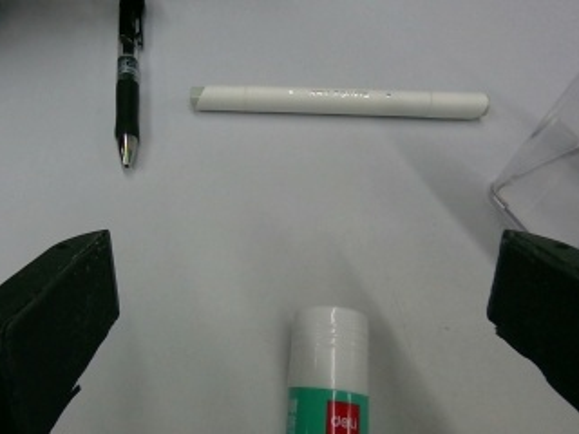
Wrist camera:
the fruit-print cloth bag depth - No fruit-print cloth bag in view.
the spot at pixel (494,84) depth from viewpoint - 21.3cm.
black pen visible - Yes.
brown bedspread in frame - No.
